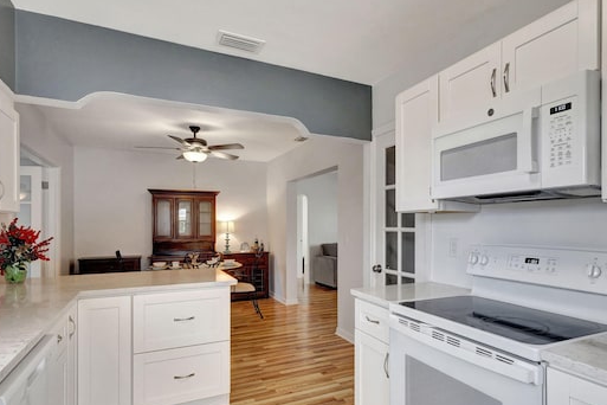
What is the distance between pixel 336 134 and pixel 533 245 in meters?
1.86

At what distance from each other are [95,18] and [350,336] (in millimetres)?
3540

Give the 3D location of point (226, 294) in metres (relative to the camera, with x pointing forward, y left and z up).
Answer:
(2.61, 0.55, -0.67)

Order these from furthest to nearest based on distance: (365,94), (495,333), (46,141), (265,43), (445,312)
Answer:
(46,141), (365,94), (265,43), (445,312), (495,333)

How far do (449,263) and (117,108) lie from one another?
3582 mm

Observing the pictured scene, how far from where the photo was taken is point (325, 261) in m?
7.25

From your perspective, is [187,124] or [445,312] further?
[187,124]

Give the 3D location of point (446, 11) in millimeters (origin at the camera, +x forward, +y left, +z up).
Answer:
(2172, -862, 1141)

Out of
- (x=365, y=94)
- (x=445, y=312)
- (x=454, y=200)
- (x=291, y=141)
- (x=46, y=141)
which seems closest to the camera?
(x=445, y=312)

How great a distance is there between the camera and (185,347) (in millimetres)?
2487

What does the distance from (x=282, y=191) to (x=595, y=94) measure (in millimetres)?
5144

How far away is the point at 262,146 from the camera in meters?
5.70

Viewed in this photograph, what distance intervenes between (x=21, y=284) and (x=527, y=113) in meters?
3.04

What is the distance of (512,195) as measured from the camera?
1707mm

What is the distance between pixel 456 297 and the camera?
1.93 metres

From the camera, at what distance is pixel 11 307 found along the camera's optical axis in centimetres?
182

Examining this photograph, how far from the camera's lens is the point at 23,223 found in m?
4.11

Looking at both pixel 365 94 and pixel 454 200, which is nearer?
pixel 454 200

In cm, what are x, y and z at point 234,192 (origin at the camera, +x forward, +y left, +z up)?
(674, 125, 17)

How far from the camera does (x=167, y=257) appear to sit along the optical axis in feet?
19.6

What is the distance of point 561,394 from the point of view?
3.35 ft

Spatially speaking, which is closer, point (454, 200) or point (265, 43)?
point (454, 200)

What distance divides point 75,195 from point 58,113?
2.11 m
